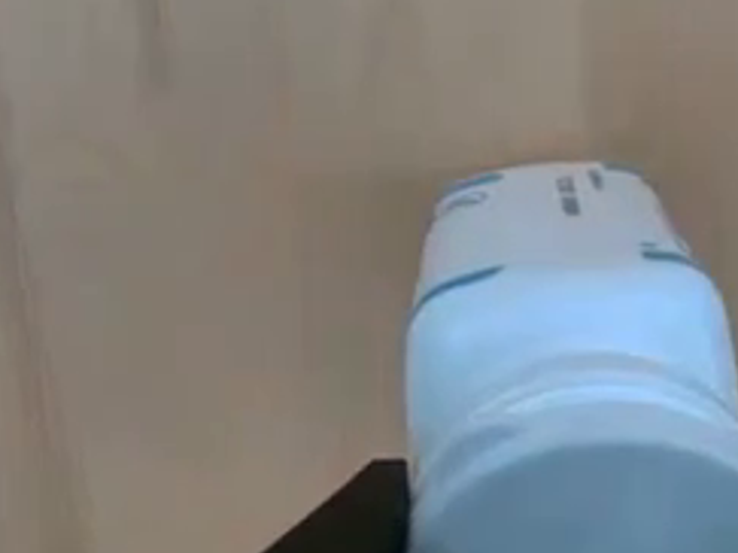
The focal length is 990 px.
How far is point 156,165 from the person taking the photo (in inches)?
6.68

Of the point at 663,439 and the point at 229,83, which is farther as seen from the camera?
the point at 229,83

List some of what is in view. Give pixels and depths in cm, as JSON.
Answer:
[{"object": "blue-marked label", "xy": [563, 229], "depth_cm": 12.2}]

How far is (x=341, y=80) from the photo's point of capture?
16.2cm

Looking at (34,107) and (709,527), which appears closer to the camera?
(709,527)

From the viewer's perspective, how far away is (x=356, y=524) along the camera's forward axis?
8.5cm

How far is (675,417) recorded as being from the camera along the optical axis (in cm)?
8.2

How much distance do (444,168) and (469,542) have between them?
0.297 ft

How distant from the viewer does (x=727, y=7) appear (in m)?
0.153

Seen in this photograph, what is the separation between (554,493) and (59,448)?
0.128m

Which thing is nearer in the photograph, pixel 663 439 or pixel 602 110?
pixel 663 439

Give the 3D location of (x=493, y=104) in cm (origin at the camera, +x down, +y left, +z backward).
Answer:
(-2.8, -2.0, -16.1)

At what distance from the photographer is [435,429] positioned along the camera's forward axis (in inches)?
3.99

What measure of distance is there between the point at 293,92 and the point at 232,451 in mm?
66

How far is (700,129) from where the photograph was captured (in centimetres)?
15.9

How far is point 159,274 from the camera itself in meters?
0.175

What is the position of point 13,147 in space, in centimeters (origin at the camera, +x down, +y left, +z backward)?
(-2.0, 5.6, -17.1)

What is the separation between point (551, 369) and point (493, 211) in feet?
0.155
